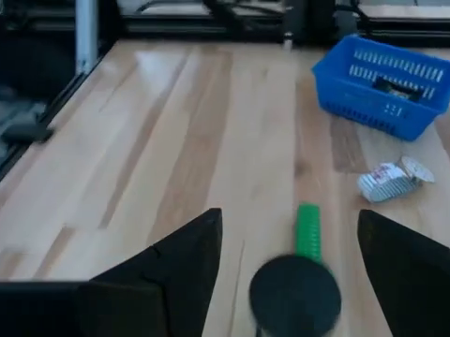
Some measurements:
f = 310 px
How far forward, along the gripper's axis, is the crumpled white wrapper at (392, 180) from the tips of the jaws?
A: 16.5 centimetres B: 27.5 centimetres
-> A: 16.5 centimetres
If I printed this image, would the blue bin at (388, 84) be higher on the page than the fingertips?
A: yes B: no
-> A: yes
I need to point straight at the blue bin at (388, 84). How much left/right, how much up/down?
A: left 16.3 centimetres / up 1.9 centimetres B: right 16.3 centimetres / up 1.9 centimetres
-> B: right 16.3 centimetres / up 1.9 centimetres
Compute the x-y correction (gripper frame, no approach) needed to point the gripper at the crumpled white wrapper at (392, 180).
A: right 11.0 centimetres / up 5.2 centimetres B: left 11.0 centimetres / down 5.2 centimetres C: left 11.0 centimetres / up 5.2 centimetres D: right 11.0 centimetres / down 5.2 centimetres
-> D: right 11.0 centimetres / down 5.2 centimetres
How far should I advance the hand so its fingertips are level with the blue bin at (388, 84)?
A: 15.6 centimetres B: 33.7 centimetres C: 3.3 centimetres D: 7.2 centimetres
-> B: 33.7 centimetres
